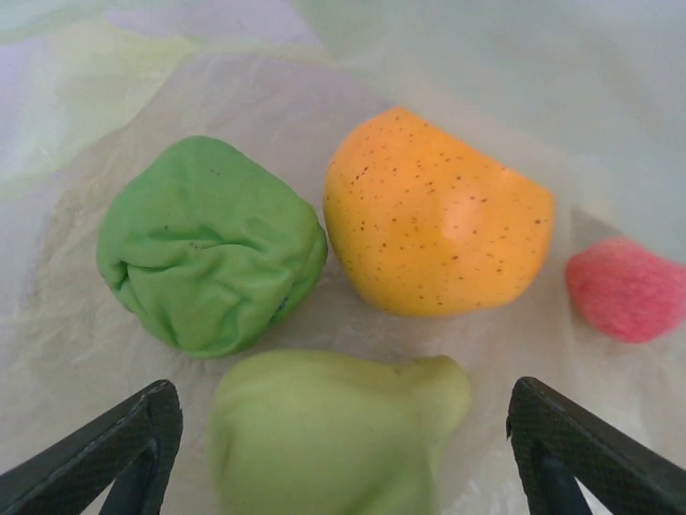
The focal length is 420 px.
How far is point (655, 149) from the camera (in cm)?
21.6
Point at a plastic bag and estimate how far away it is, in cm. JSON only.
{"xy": [516, 64], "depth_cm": 23.7}
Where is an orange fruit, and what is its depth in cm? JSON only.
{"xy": [433, 215], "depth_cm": 11.6}
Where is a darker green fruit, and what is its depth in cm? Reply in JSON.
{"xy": [210, 258], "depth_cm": 12.1}
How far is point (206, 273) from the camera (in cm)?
12.1
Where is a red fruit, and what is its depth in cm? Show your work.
Position in the image: (625, 290)
Edge pixels: (625, 238), (625, 341)
Span in pixels = 341 - 238 = 103 px
Real span ≈ 3.9 cm
Distance from the camera = focal length × real span / span in pixels = 420 × 3.9 / 103 = 15.9 cm
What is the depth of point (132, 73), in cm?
23.7
